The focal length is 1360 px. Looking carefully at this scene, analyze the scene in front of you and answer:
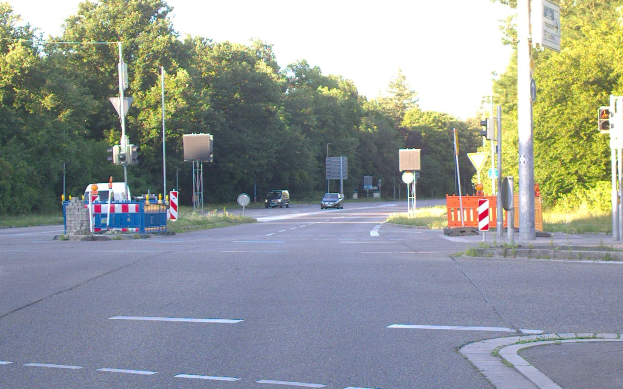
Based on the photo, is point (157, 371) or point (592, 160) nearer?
point (157, 371)

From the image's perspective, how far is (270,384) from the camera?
984 centimetres

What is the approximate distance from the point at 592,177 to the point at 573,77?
477cm

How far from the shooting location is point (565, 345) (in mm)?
12071

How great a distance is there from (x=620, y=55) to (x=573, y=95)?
3019 millimetres

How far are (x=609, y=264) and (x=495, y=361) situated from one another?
10861 mm

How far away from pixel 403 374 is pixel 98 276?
36.3ft

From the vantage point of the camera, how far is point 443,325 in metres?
13.4

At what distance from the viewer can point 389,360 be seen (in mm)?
11104

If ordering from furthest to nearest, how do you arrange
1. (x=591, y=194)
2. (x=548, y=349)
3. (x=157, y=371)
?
(x=591, y=194), (x=548, y=349), (x=157, y=371)

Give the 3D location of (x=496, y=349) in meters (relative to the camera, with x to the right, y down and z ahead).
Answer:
(1.61, 1.35, 11.89)

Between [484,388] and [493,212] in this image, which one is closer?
[484,388]

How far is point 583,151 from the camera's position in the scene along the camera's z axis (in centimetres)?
5976

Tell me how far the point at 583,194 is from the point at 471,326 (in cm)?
4663

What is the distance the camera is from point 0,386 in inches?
393

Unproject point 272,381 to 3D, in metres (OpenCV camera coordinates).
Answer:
(-0.28, 1.36, 9.98)

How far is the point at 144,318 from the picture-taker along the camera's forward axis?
566 inches

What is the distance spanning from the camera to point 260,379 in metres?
10.1

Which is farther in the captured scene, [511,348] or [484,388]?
[511,348]

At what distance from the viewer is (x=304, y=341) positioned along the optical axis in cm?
1244

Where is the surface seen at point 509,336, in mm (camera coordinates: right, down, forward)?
(1836, 1300, 12586)

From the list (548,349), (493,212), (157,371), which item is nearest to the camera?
(157,371)

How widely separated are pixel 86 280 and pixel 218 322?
6395mm
